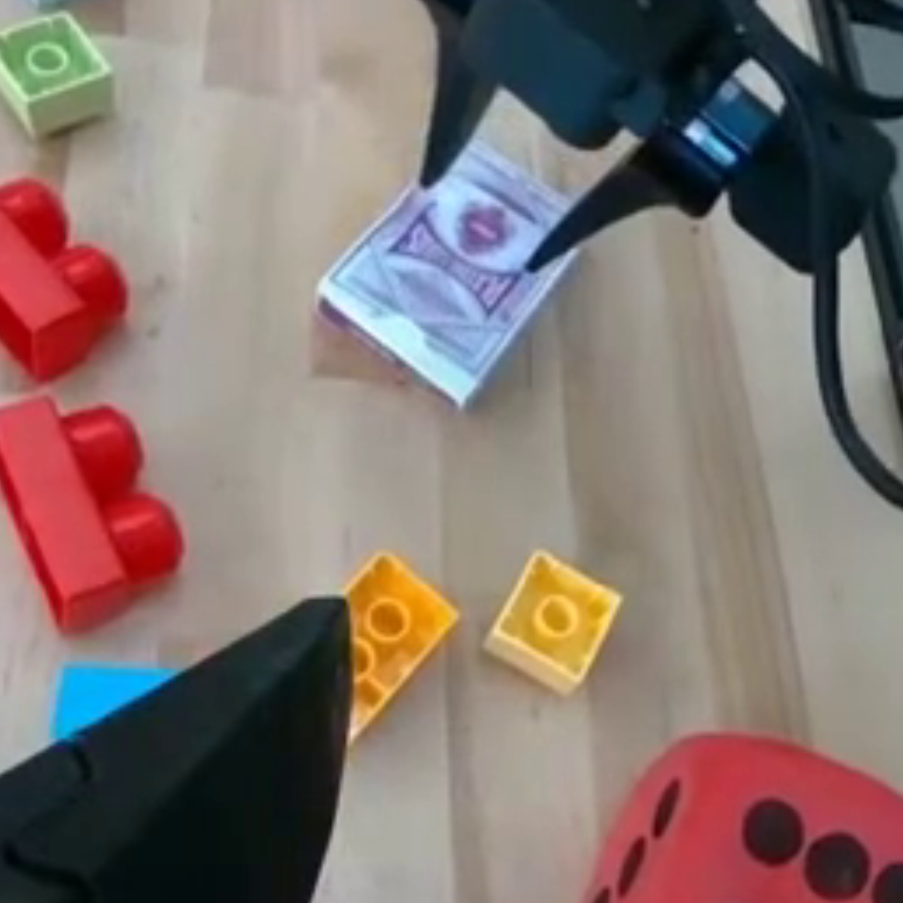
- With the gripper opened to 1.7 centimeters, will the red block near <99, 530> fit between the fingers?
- Nope.
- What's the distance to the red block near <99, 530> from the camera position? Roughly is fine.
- 32 centimeters.
